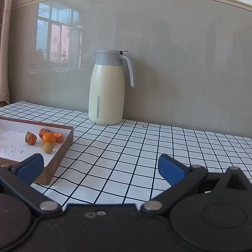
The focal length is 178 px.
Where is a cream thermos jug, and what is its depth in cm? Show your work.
Position in the image: (107, 88)
Edge pixels: (106, 125), (117, 49)
Size in the image = sqrt((117 - 106)**2 + (125 - 49)**2) = 77 px
True size ~ 27.4 cm
Distance = focal length * true size / size in the image = 178 * 27.4 / 77 = 63.3 cm
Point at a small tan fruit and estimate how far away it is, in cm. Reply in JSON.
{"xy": [48, 148], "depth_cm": 42.8}
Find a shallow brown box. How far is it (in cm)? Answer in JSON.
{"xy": [56, 162], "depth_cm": 36.8}
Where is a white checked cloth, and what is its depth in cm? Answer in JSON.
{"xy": [153, 154], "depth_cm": 46.9}
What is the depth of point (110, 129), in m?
0.621
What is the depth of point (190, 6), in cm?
54.4
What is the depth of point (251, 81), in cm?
52.4
